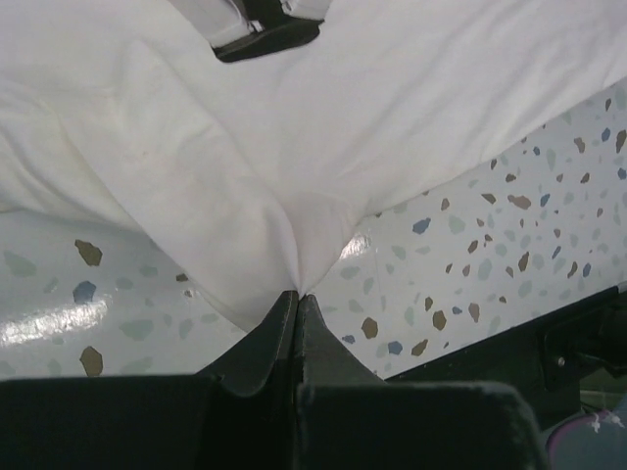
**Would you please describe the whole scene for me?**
A white cloth is spread over a pale surface with brown, grey and bluish speckles, and black gripper fingers at the bottom are pinching part of it into folds. A white and black device reaches in at the top edge. At the lower right, beyond the edge of the surface, there is a dark area with a black object and something rounded and purplish in the corner.

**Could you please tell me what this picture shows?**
A black gripper is pinching a piece of white cloth that lies on a pale, speckled surface.

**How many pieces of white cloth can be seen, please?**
Just one.

**How much distance separates the camera from the spot at pixel (x=574, y=94)? Give it in centimeters. Number only.**
35

